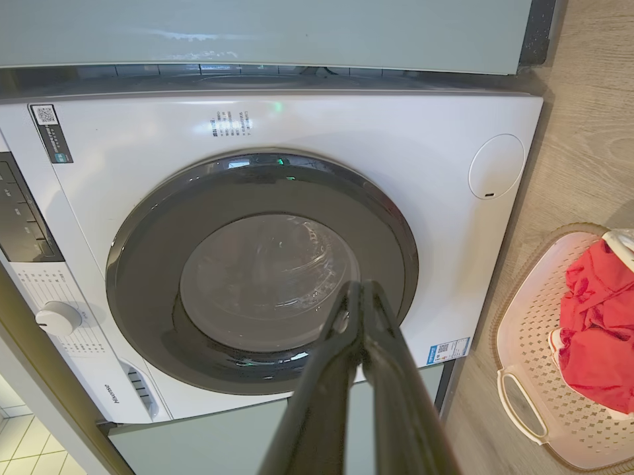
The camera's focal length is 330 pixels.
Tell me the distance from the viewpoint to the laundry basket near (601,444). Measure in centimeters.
40.0

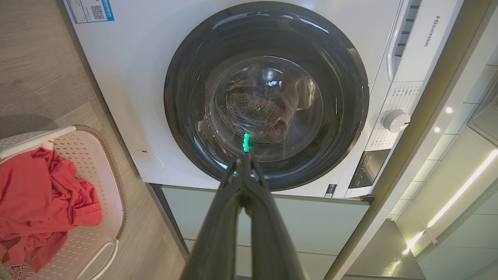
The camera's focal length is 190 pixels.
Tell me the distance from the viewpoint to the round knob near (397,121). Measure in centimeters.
42.2

